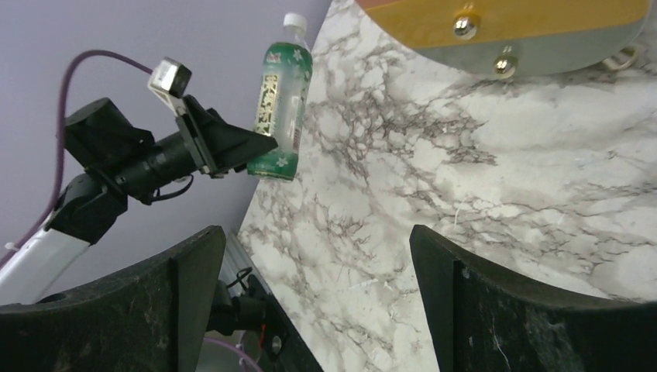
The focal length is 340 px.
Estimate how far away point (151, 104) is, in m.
0.70
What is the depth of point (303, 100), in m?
0.43
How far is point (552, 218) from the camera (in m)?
0.33
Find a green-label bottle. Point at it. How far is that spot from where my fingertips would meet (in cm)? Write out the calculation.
Where the fingertips would meet: pixel (315, 229), depth ≈ 14.9 cm
Green-label bottle: pixel (288, 58), depth ≈ 41.5 cm
Forward = object depth − fingertip depth = 41.5 − 14.9 = 26.6 cm
Right of the fingertips ≈ -4.6 cm
Down from the fingertips ≈ -17.9 cm
Distance = √(forward² + right² + down²) = √(26.6² + (-4.6)² + (-17.9)²) = 32.4 cm
